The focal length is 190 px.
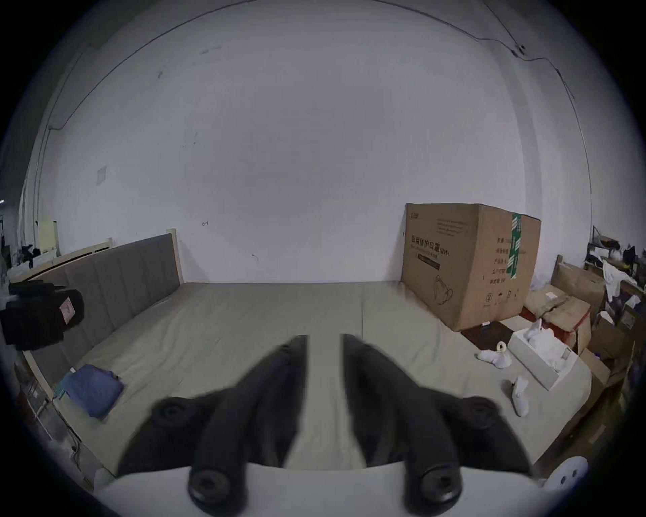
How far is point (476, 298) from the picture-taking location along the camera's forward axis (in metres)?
0.573

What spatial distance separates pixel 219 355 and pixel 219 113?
1.333 metres

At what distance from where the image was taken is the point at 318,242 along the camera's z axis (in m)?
1.105

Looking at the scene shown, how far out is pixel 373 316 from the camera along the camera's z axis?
0.764 m

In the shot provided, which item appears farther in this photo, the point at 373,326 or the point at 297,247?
the point at 297,247

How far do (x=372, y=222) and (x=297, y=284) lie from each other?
577mm

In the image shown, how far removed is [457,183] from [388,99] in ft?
2.334

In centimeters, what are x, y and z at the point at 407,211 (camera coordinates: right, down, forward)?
(51.9, -29.0, 107.4)

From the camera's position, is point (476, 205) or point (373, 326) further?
point (373, 326)

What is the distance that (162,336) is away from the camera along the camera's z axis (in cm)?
53.2

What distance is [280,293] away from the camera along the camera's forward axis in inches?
39.28

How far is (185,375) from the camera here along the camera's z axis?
0.395 m

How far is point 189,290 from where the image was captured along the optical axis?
98.5 cm

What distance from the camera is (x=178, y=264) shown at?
1.072 metres

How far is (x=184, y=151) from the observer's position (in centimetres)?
92.1

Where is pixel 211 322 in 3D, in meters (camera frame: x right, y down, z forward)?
(-0.464, 0.266, 0.681)

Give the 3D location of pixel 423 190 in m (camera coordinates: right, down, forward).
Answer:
(0.623, -0.429, 1.038)

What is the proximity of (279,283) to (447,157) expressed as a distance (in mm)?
1373

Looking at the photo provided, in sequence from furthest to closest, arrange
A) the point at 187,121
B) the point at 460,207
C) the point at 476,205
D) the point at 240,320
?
the point at 187,121 → the point at 240,320 → the point at 460,207 → the point at 476,205

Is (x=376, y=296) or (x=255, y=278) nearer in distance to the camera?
(x=376, y=296)

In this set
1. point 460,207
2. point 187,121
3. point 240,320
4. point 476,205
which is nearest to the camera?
point 476,205

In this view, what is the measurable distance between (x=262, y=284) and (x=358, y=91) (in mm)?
1345

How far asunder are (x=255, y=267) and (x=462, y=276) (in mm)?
1082
